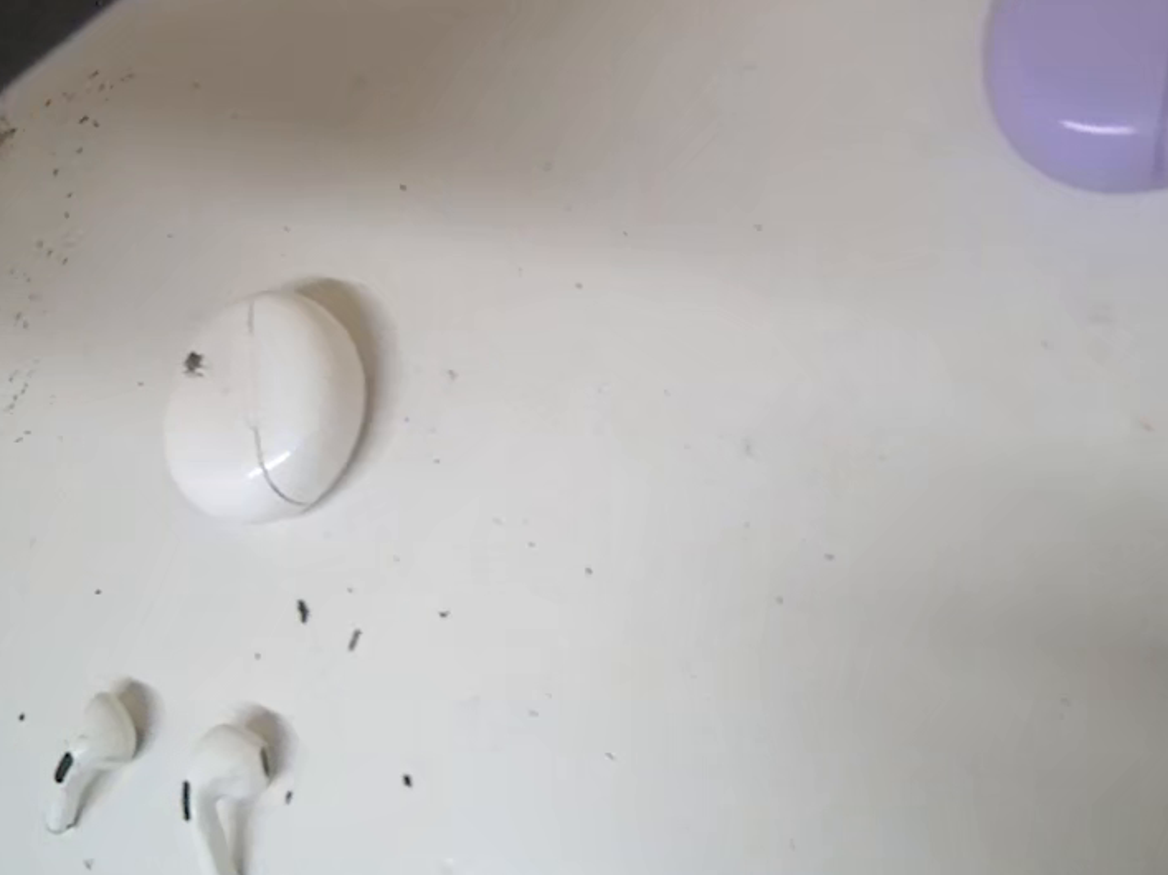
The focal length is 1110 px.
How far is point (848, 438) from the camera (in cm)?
20.2
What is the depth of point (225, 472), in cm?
23.8
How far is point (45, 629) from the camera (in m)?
0.280
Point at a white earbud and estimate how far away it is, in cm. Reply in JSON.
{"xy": [109, 730], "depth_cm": 25.1}
